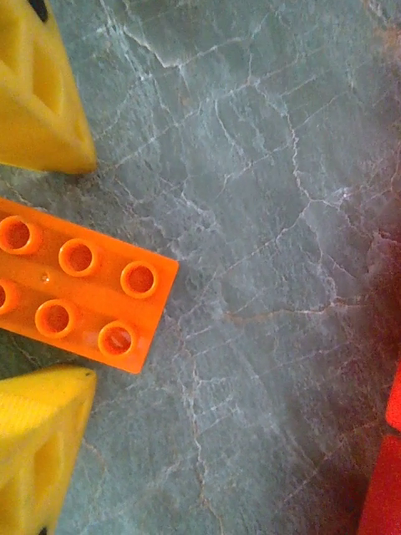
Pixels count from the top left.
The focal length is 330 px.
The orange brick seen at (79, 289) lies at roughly 3.2 in from the camera.
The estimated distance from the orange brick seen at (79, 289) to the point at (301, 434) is 3.0 in.
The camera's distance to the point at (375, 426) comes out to 3.9 in.
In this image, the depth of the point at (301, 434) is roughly 3.8 in.
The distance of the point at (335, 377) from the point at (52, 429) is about 3.1 in.
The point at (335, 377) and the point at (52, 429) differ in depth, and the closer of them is the point at (52, 429).
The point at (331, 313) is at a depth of 3.9 in.
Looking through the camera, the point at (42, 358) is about 3.6 in away.
